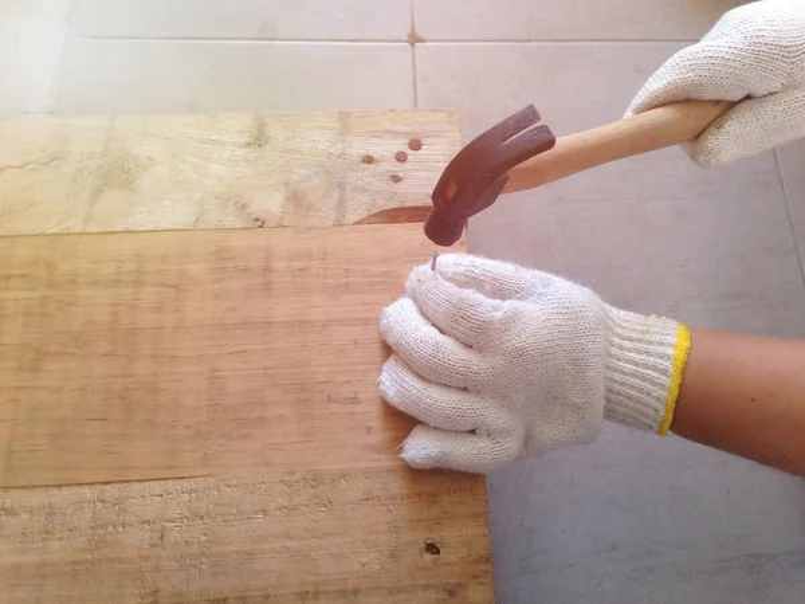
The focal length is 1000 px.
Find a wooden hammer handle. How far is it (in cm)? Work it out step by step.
Pixel: (616, 141)
Edges: (503, 189), (731, 104)
Size in the image = sqrt((731 - 503)**2 + (189 - 104)**2) = 243 px
Actual size ~ 15.6 cm
Distance from the camera = focal length * actual size / size in the image = 1000 * 15.6 / 243 = 64.2 cm
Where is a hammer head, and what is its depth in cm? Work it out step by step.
Pixel: (483, 172)
Edges: (425, 234), (538, 113)
Size in the image = sqrt((538 - 425)**2 + (234 - 113)**2) = 166 px
Actual size ~ 9.8 cm
Distance from the camera = focal length * actual size / size in the image = 1000 * 9.8 / 166 = 59.0 cm
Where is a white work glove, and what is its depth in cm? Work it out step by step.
Pixel: (519, 364)
Edges: (391, 359), (680, 369)
Size in the image = sqrt((680 - 391)**2 + (369 - 359)**2) = 289 px
Actual size ~ 18.7 cm
Distance from the camera = focal length * actual size / size in the image = 1000 * 18.7 / 289 = 64.7 cm
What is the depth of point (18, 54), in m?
0.96
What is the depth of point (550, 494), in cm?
83.1
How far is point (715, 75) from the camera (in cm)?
63.7
